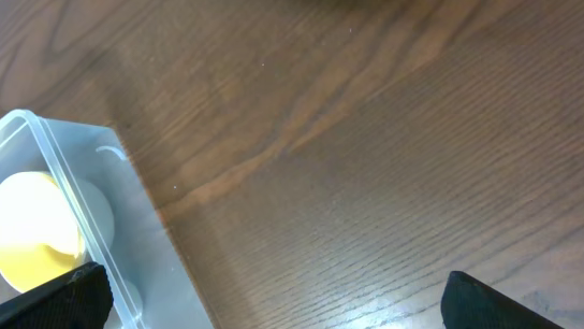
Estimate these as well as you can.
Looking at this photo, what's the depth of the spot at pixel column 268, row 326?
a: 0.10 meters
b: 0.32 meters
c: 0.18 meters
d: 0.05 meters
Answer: b: 0.32 meters
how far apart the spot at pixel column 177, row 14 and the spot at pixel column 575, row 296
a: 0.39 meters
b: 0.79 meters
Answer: a: 0.39 meters
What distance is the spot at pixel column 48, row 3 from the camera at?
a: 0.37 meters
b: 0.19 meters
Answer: a: 0.37 meters
